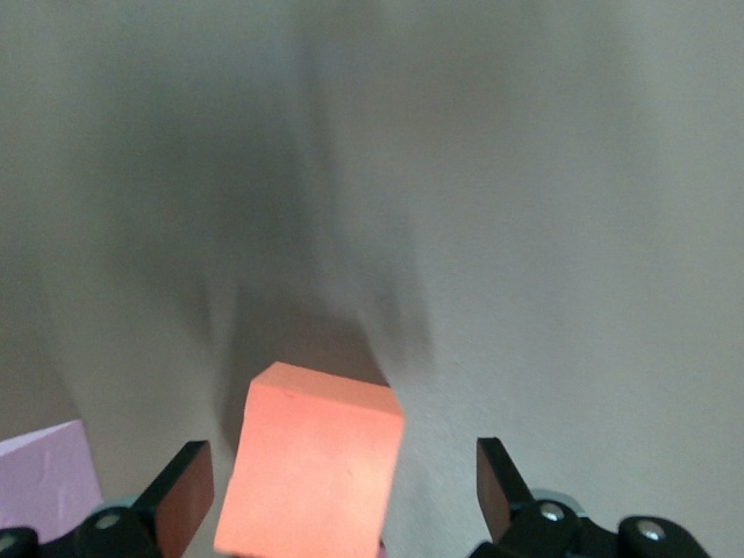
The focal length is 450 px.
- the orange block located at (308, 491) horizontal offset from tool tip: 1.3 cm left
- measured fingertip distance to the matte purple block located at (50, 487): 13.1 cm
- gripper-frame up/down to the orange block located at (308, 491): 1.4 cm down
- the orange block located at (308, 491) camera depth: 15.8 cm
